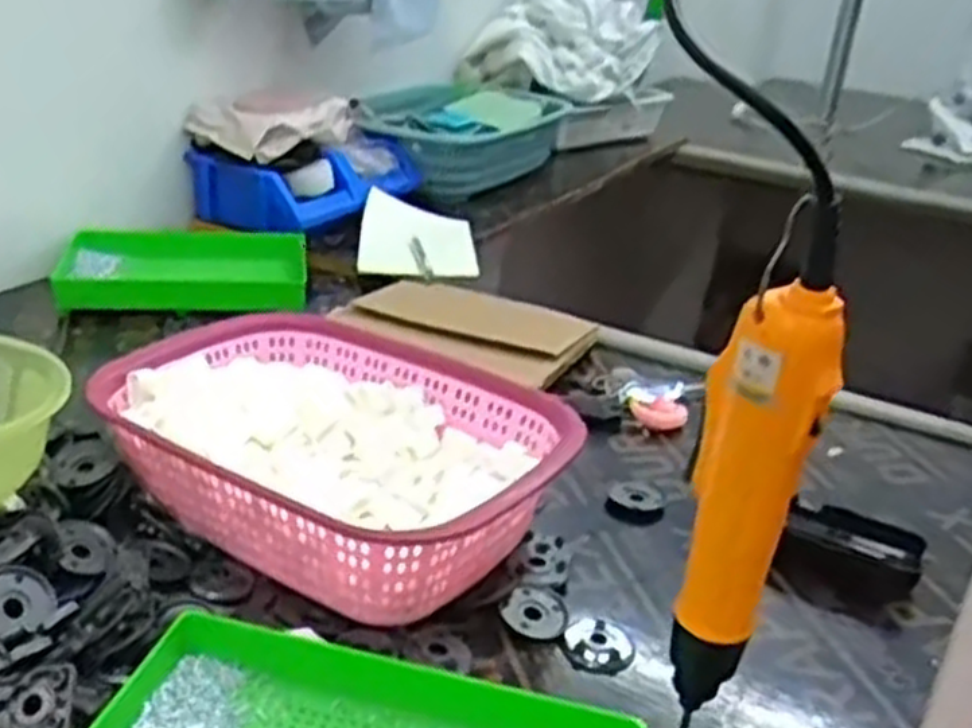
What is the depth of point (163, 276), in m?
1.06
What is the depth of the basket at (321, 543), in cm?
71.7
